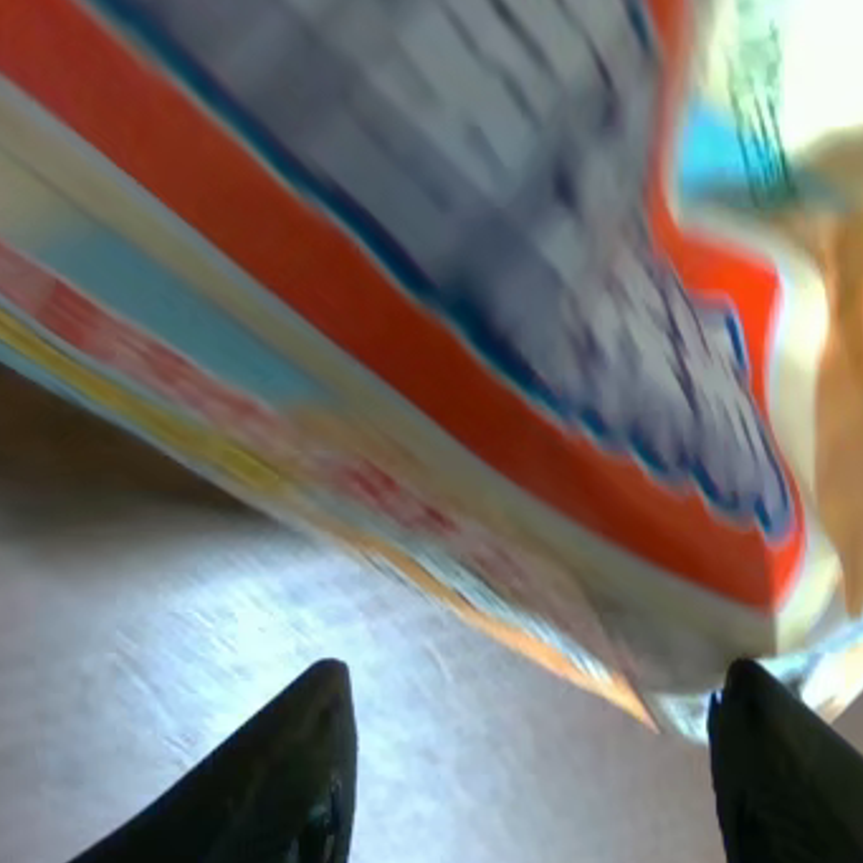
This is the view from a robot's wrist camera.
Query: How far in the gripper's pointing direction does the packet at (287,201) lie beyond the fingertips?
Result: 25 millimetres.
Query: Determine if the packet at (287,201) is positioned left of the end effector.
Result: Yes.
